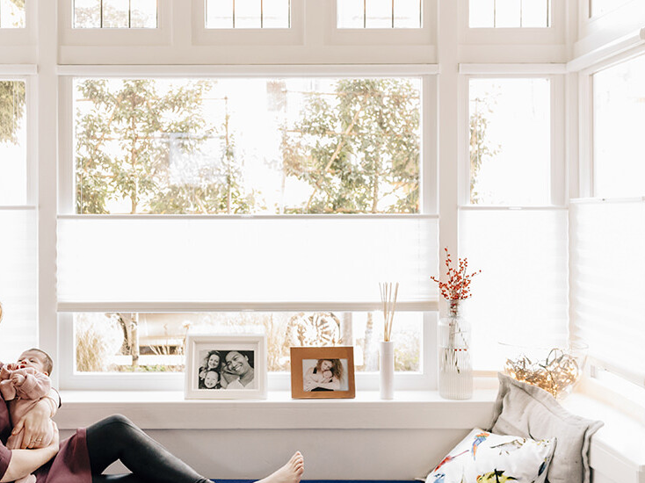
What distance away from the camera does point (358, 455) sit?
2.90 m

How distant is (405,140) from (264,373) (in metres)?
1.10

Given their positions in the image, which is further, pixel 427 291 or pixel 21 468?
pixel 427 291

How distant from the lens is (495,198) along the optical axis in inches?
125

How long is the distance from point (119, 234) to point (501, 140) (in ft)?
5.23

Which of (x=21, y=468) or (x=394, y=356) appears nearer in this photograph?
(x=21, y=468)

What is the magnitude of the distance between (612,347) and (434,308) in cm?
64

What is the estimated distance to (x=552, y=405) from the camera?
2.74 metres

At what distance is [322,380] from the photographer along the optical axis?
9.67ft

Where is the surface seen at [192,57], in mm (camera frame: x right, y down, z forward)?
(-523, -736, 2955)

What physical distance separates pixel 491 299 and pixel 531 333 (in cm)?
20

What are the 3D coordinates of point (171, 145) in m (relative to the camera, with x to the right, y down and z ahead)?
(-0.61, -0.39, 3.01)

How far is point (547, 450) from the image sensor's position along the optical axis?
2573mm

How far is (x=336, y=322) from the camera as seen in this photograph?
311 cm

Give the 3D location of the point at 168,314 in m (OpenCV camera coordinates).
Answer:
(-0.63, 0.30, 3.04)

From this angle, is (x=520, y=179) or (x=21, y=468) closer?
(x=21, y=468)

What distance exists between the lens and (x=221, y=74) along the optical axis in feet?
9.72

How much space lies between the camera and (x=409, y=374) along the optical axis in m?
3.14

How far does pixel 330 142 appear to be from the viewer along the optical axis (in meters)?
3.09

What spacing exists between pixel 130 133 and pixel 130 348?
0.88m

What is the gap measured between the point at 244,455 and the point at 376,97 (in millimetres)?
1498
